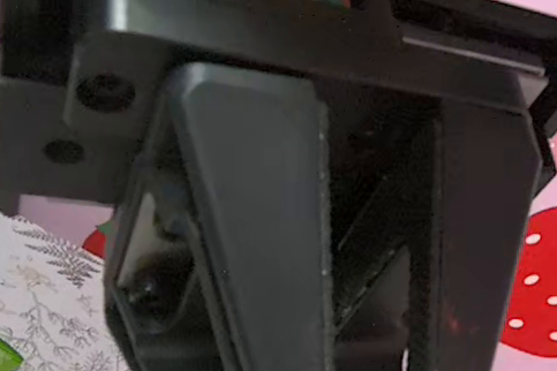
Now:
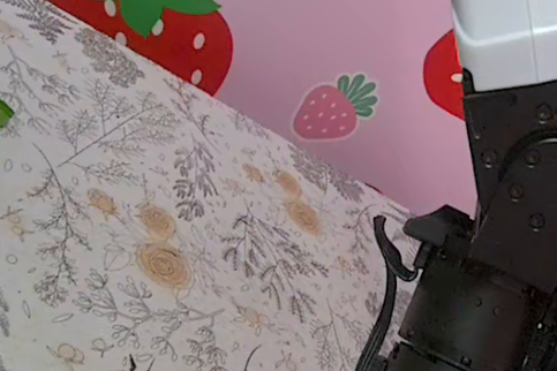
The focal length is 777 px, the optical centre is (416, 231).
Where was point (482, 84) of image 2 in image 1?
moved
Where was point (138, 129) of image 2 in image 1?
hidden
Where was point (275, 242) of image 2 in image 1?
out of view
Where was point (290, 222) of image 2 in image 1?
out of view
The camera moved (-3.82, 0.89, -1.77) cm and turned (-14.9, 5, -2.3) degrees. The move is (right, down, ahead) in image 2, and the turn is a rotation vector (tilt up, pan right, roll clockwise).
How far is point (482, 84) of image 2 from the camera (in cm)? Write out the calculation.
Same point in image 1: it moved, so can't triangulate
Depth ≈ 27.5 cm
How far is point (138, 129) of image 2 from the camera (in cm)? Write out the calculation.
Same point in image 1: hidden, so can't triangulate
Depth ≈ 58.7 cm
